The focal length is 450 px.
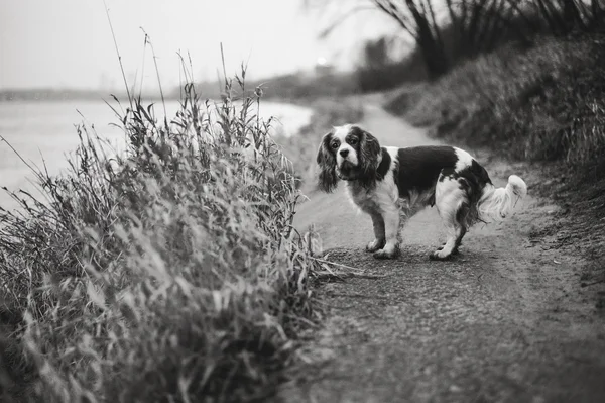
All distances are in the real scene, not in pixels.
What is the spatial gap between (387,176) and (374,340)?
1.89 metres

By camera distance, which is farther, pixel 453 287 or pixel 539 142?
pixel 539 142

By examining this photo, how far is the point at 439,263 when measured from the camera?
11.5 ft

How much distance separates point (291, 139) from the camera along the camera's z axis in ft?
35.2

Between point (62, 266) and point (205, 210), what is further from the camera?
point (62, 266)

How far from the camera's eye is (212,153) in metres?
3.19

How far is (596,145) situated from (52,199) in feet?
17.5

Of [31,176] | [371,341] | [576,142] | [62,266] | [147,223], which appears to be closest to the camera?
[371,341]

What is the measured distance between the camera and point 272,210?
330cm

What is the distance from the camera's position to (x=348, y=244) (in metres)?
4.34

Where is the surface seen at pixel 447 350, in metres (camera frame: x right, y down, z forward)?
(0.67, 0.69, 2.10)

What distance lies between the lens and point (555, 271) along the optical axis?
3135 mm

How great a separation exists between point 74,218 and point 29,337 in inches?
41.4

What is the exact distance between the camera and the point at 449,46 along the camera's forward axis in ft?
78.0

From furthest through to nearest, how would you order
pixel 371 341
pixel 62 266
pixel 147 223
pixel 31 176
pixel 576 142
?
pixel 31 176
pixel 576 142
pixel 62 266
pixel 147 223
pixel 371 341

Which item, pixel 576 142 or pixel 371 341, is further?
pixel 576 142

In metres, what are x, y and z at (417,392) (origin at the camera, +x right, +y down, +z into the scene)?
(0.46, 0.75, 1.79)

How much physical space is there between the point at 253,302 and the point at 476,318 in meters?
1.19

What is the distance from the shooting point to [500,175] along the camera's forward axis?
6109 millimetres

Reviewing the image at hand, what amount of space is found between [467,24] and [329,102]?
25.3ft

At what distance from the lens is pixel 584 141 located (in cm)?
500

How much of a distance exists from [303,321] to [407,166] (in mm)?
1964

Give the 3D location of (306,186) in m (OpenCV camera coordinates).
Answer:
(0.06, -0.27, 8.11)
